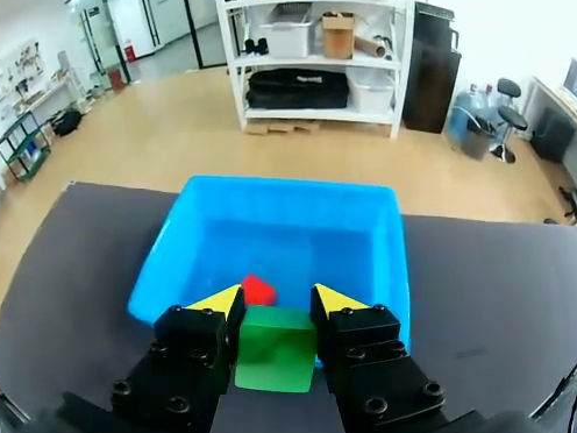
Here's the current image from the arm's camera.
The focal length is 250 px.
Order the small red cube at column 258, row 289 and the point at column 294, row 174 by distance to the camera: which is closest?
the small red cube at column 258, row 289
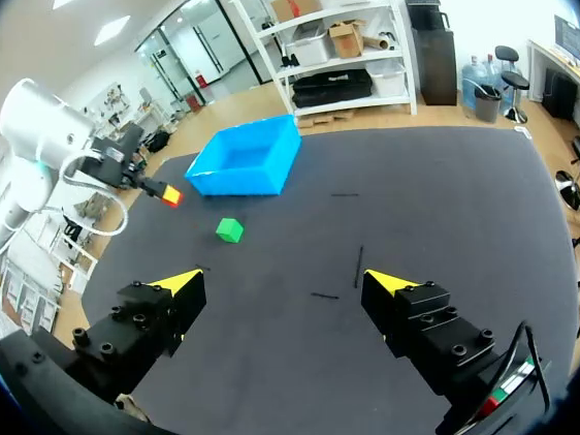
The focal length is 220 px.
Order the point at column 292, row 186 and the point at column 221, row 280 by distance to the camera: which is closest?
the point at column 221, row 280
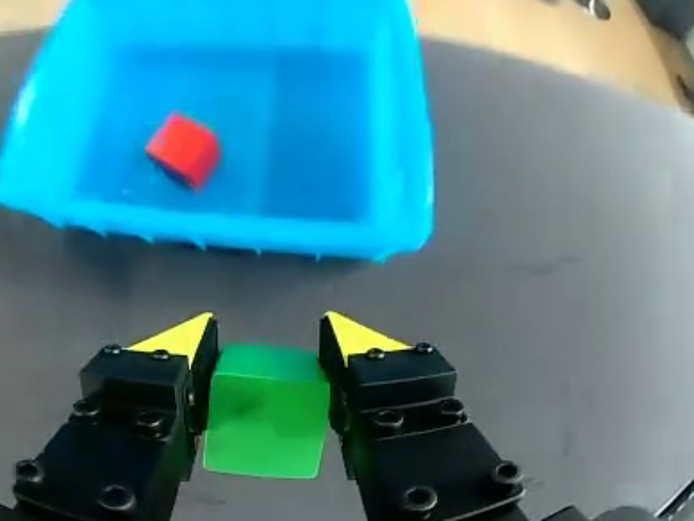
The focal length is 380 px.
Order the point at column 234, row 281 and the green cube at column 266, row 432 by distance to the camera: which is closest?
the green cube at column 266, row 432
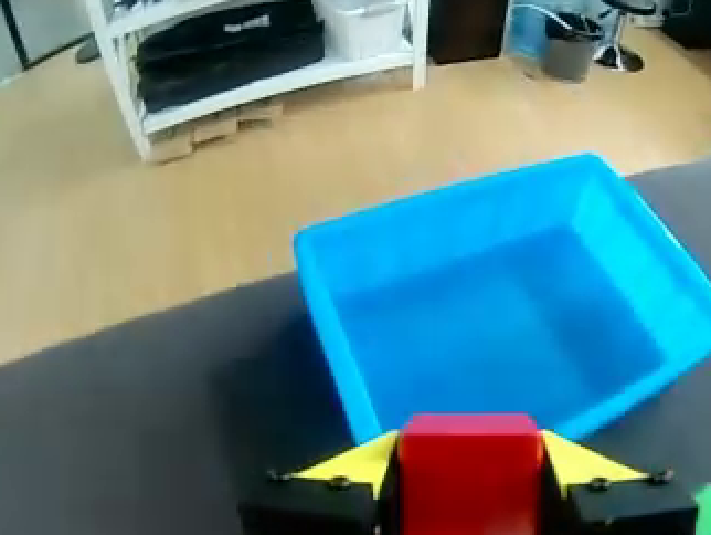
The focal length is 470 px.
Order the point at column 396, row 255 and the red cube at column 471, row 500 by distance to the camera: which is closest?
the red cube at column 471, row 500
